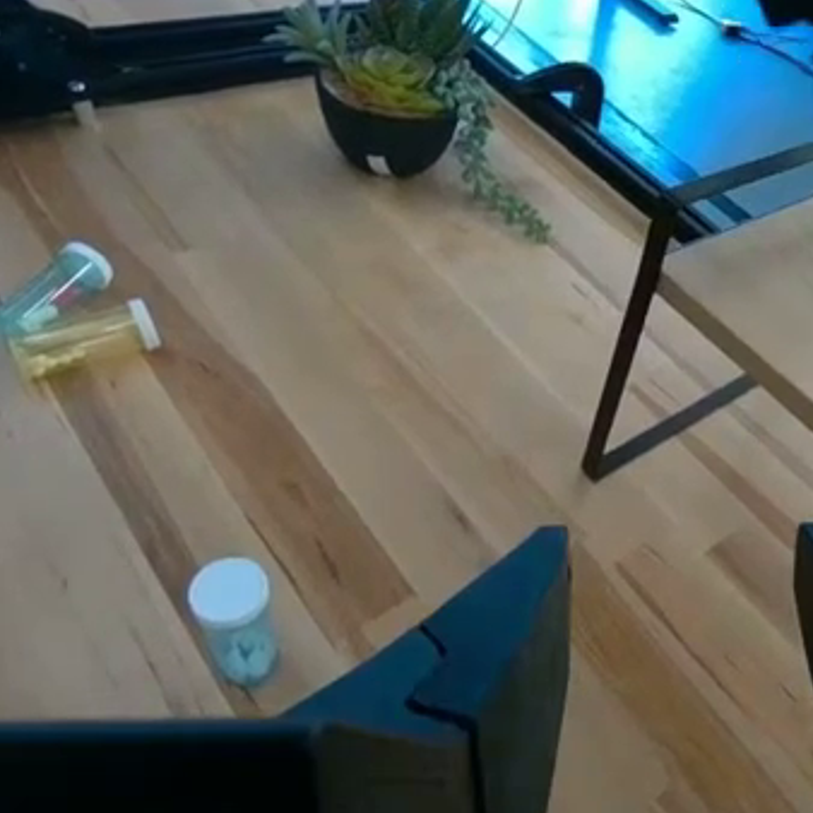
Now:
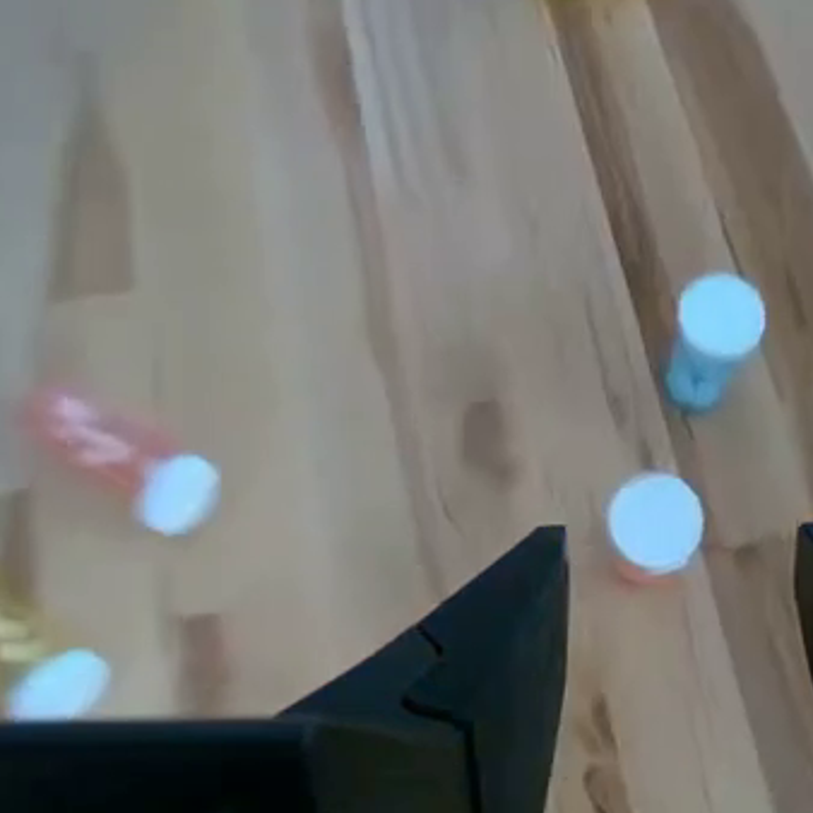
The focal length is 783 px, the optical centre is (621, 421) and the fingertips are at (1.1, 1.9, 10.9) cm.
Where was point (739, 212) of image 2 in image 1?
[266, 513]
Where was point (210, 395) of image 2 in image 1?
out of view
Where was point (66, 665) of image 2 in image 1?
out of view
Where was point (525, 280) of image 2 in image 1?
[60, 628]
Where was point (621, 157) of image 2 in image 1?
[148, 498]
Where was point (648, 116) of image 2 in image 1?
[168, 460]
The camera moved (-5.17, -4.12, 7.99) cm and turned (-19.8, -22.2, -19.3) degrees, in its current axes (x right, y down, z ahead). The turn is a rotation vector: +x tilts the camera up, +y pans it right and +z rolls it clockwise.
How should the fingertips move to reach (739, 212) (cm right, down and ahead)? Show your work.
Same point in image 1: (266, 513)
Lens distortion: small
Corrected for the turn = (266, 513) rotated by (19.8, 22.2, 19.3) degrees = (617, 177)
Parallax in x = 617 - 739 = -122 px
Pixels from centre = 617 - 621 = -4 px
Depth = (focal length * move right - pixels from centre * move ahead) / parallax = (783 * (-5.17) - (-4) * 7.99) / (-122) = (-4048.11 - (-31.96)) / (-122) = -4016.15 / (-122) = 32.9 cm
Right of the camera = (x - centre x) * depth / focal length = (739 - 621) * 32.9 / 783 = 5.0 cm
Down from the camera = (y - centre y) * depth / focal length = (212 - 421) * 32.9 / 783 = -8.8 cm
From the fingertips = (right, down, depth) - fingertips = (5.0, -8.8, 32.9) - (1.1, 1.9, 10.9) = (3.9, -10.7, 22.0) cm
Between the fingers? no
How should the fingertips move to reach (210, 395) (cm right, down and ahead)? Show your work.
Same point in image 1: out of view, so can't triangulate
Depth ≈ 28.4 cm
Right of the camera ≈ -15.1 cm
Down from the camera ≈ -1.0 cm
From the fingertips = (right, down, depth) - fingertips = (-15.1, -1.0, 28.4) - (1.1, 1.9, 10.9) = (-16.2, -2.9, 17.5) cm
Between the fingers? no
